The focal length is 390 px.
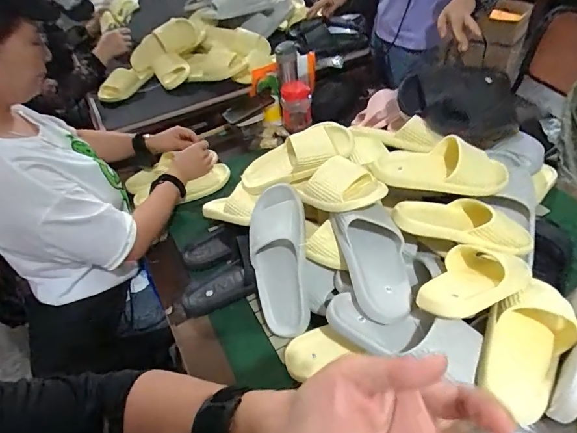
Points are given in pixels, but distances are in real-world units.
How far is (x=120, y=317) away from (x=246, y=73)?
0.79 meters

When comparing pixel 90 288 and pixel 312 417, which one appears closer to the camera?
pixel 312 417

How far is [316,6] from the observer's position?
4.506 ft

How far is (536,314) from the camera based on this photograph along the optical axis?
56.2 centimetres

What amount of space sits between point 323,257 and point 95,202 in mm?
448

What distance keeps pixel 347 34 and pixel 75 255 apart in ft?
3.53

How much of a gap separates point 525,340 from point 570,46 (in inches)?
50.55

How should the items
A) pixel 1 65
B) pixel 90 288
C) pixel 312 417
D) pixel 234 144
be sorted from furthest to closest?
pixel 234 144, pixel 90 288, pixel 1 65, pixel 312 417

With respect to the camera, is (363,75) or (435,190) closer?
(435,190)

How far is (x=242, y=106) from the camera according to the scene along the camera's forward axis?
118.0cm

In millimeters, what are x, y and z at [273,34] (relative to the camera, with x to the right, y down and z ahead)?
(-51, -641, 1367)

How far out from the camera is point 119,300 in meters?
0.92

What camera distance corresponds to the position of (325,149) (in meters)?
0.73

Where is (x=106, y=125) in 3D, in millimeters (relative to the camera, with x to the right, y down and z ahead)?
(-537, -268, 1149)

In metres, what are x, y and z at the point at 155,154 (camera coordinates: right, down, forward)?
(-0.366, -0.171, 1.071)

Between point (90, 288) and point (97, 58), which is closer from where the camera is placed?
point (90, 288)

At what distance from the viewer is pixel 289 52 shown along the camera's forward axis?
114.8 centimetres

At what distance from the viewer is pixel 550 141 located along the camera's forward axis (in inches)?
42.47

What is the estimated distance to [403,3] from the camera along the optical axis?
1209 millimetres

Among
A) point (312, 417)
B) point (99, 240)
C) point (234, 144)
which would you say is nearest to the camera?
point (312, 417)

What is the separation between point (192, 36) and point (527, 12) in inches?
75.40

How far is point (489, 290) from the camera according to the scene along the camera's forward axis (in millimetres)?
558

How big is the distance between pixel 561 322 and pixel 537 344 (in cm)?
8.3
